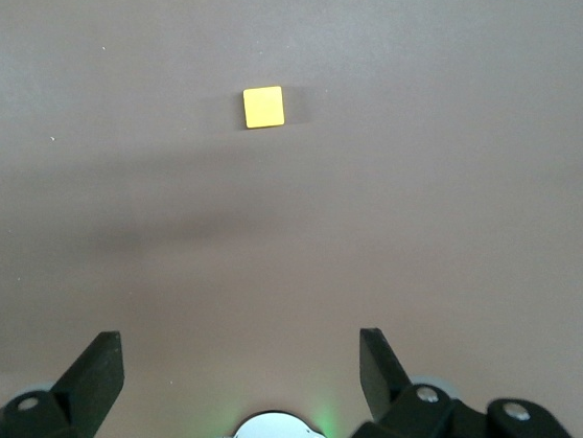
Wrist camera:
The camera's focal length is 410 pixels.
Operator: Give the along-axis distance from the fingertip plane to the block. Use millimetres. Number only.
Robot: 383
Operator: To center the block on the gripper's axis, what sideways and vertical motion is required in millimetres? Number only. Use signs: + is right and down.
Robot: (9, -128)
